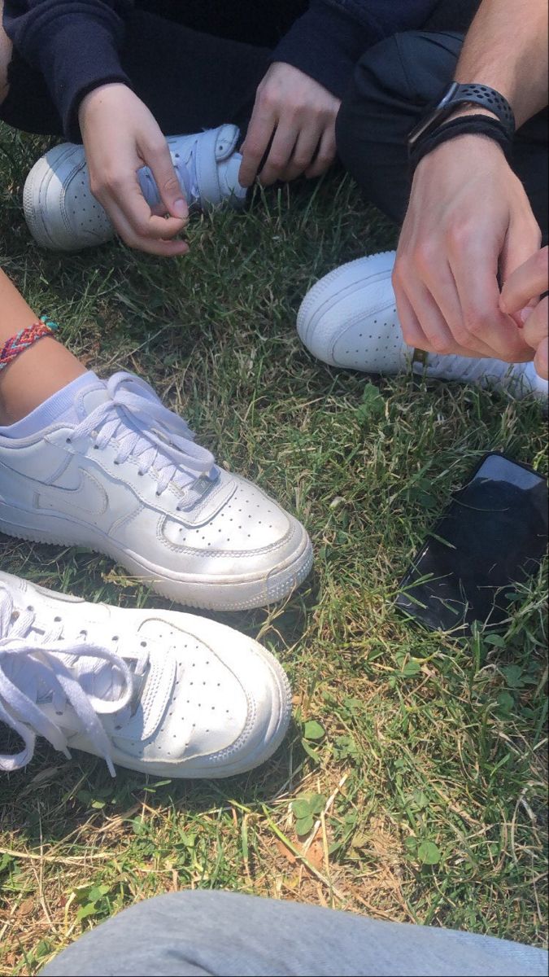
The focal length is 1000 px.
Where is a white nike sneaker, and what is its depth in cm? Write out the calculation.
Pixel: (87, 216)
Opposite edges: (24, 213), (241, 158)
Size in pixels = sqrt((241 - 24)^2 + (213 - 158)^2) = 224 px
True size ≈ 20.2 cm
Depth = focal length * true size / size in pixels = 1000 * 20.2 / 224 = 90.2 cm
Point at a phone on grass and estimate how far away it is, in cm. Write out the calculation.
Pixel: (480, 549)
Opposite edges: (429, 627), (530, 469)
Size in pixels = sqrt((530 - 429)^2 + (627 - 469)^2) = 188 px
True size ≈ 14.7 cm
Depth = focal length * true size / size in pixels = 1000 * 14.7 / 188 = 78.2 cm
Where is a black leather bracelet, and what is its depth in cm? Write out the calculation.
Pixel: (461, 130)
Opposite edges: (412, 146), (504, 127)
Size in pixels = sqrt((504 - 412)^2 + (146 - 127)^2) = 94 px
True size ≈ 5.8 cm
Depth = focal length * true size / size in pixels = 1000 * 5.8 / 94 = 61.7 cm
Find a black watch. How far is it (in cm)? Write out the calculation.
Pixel: (462, 99)
Opposite edges: (411, 132), (506, 98)
Size in pixels = sqrt((506 - 411)^2 + (132 - 98)^2) = 101 px
True size ≈ 6.4 cm
Depth = focal length * true size / size in pixels = 1000 * 6.4 / 101 = 63.4 cm
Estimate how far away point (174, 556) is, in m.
0.765
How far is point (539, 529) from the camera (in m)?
0.776
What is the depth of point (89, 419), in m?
0.748
